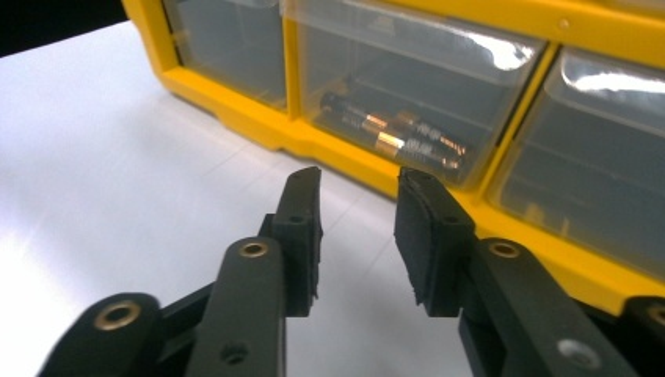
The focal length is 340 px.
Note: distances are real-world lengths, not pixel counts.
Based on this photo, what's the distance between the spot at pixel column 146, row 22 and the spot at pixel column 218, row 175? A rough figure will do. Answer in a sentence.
Taking depth into account, the spot at pixel column 146, row 22 and the spot at pixel column 218, row 175 are 5 inches apart.
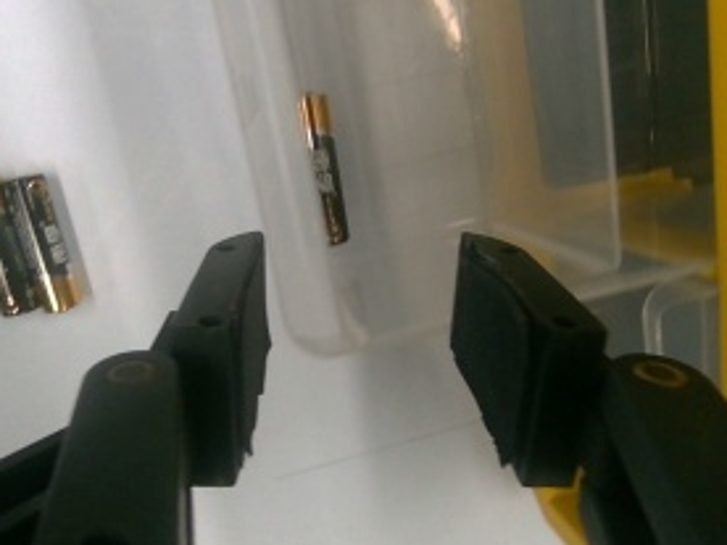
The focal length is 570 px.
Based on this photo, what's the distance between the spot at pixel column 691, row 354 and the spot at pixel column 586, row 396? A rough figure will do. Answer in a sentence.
Taking depth into account, the spot at pixel column 691, row 354 and the spot at pixel column 586, row 396 are 3 inches apart.
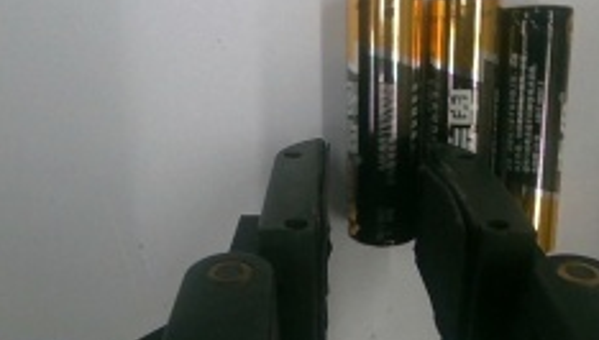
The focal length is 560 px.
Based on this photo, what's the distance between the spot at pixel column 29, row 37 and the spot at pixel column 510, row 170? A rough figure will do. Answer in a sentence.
Taking depth into account, the spot at pixel column 29, row 37 and the spot at pixel column 510, row 170 are 4 inches apart.
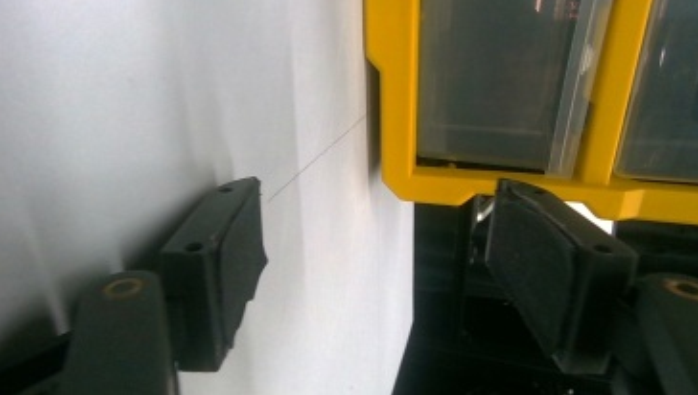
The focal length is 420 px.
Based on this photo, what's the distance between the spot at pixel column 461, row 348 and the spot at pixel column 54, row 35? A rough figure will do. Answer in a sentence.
Taking depth into account, the spot at pixel column 461, row 348 and the spot at pixel column 54, row 35 are 49 inches apart.
